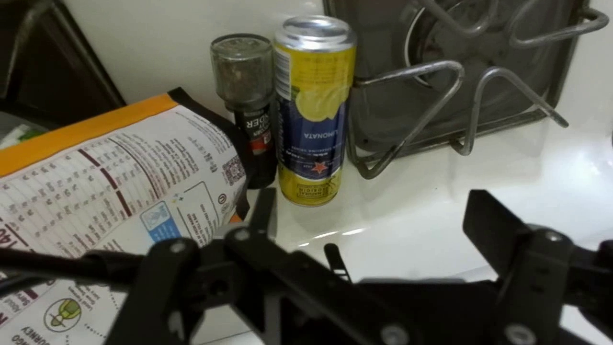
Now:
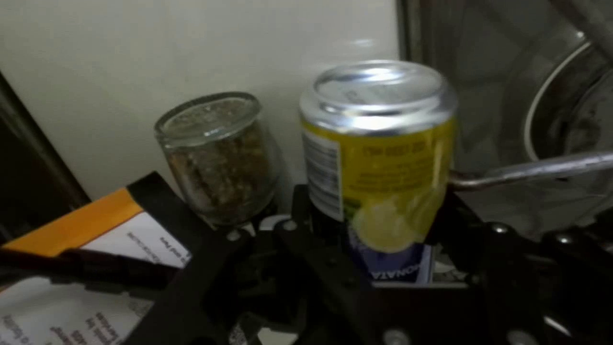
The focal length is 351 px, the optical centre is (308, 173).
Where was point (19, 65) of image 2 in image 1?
[95, 23]
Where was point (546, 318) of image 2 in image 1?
on the gripper
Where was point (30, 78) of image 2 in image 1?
[101, 31]
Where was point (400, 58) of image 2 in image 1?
[325, 15]
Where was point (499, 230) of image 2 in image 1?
on the gripper
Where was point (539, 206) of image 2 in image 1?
[416, 103]
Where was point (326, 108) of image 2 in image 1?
[286, 39]
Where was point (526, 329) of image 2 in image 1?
on the gripper
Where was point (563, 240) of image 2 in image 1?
on the gripper
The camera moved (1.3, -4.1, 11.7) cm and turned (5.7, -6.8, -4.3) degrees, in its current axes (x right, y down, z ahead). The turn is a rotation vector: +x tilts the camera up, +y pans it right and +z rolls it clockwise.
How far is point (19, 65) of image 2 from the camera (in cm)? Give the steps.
Match in image 1: (95, 23)
Lens distortion: small
Corrected for the turn = (95, 23) rotated by (-5.7, 6.8, 4.3) degrees = (164, 58)
Disparity in x = 164 − 19 = 145 px
Pixels from centre = 164 − 308 = -144 px
Depth = (focal length × move right − pixels from centre × move ahead) / disparity = (351 × 1.3 − (-144) × 11.7) / 145 = (456.3 − (-1684.8)) / 145 = 2141.1 / 145 = 14.8 cm
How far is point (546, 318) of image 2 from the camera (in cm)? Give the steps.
Match in image 1: it moves with the camera, so can't triangulate
Estimated depth ≈ 7.3 cm
